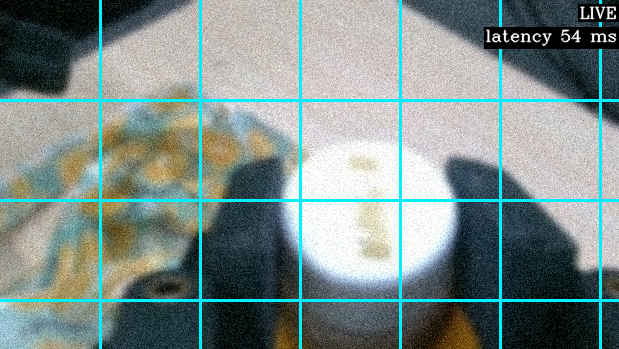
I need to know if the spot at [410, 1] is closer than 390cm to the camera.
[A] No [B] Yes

B

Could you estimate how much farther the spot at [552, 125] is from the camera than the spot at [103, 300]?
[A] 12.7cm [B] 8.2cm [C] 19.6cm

C

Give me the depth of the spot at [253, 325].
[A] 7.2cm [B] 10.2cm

A

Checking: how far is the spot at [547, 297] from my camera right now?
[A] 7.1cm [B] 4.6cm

A

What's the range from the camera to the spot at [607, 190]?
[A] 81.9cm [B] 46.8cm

B

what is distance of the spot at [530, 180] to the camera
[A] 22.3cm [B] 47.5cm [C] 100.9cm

B

